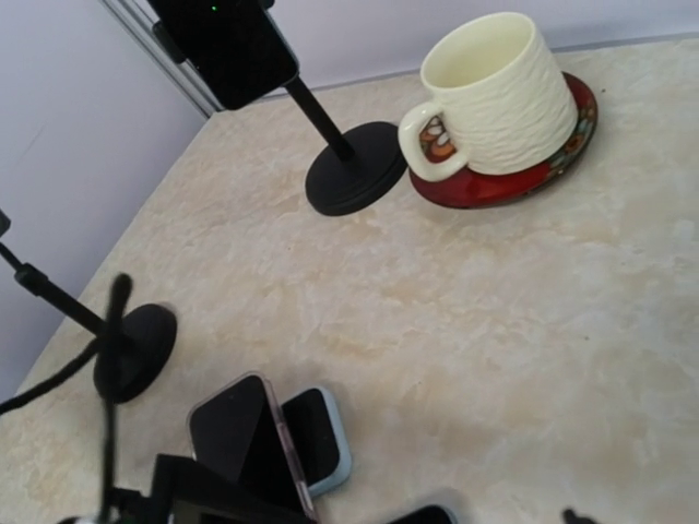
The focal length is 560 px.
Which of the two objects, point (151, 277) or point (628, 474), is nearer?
point (628, 474)

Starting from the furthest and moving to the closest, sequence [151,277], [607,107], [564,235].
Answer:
[151,277]
[607,107]
[564,235]

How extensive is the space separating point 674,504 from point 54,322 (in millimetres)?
783

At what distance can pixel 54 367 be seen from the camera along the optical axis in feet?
2.147

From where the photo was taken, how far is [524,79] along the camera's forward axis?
1.157 ft

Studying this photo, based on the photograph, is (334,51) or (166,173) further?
(166,173)

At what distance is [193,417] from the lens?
1.287ft

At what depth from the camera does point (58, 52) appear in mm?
725

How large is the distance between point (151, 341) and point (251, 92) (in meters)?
0.265

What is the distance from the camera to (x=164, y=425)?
18.35 inches

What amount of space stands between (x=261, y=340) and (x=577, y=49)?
0.396 meters

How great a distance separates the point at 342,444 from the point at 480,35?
315 millimetres

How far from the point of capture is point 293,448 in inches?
13.65

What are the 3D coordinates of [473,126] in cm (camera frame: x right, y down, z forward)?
(9.1, -9.6, 38.2)

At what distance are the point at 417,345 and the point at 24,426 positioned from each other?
52.0 centimetres

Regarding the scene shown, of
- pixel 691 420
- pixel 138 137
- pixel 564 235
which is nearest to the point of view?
pixel 691 420

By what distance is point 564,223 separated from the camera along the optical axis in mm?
365

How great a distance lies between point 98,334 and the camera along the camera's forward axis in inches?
20.54

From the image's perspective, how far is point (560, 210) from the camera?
37.3 centimetres

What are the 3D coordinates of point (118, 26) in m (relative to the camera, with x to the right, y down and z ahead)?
(-0.349, -0.364, 0.786)

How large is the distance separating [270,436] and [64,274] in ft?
1.818

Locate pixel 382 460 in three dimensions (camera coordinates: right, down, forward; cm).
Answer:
(2.4, 12.2, 33.2)
